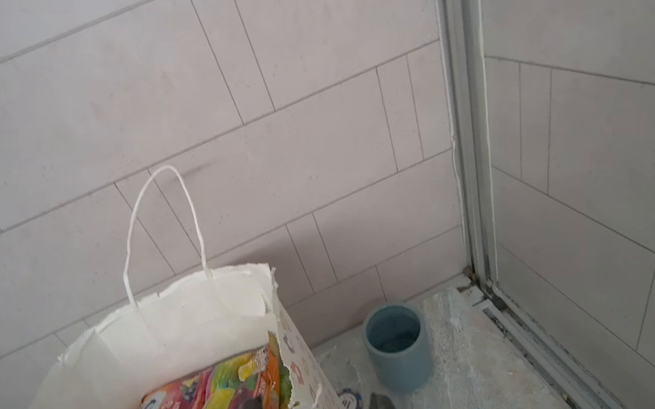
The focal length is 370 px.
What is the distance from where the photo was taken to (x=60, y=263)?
0.407m

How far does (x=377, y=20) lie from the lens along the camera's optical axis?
1.320ft

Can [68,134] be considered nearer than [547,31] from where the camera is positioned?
No

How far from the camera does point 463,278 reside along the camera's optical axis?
590 mm

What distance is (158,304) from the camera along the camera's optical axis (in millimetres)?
321

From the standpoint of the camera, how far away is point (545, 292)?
478mm

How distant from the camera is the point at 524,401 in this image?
1.351 feet

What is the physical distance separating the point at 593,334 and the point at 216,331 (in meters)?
0.411

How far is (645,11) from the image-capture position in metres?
0.250

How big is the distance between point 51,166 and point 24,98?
6.4cm

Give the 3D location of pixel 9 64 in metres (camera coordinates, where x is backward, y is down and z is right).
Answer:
(-0.320, -0.118, -0.285)

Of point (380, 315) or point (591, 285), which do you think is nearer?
point (591, 285)

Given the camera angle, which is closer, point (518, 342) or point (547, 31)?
point (547, 31)

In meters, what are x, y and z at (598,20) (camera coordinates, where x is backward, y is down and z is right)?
(-0.280, -0.127, 0.199)

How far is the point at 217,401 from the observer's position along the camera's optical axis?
29.9 centimetres

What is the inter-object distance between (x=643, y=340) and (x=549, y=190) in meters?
0.155

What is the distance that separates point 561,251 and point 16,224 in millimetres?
590

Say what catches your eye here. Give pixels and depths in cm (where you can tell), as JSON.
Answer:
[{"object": "blue-grey cup", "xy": [397, 346]}, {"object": "bag", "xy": [173, 325], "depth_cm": 33.4}]
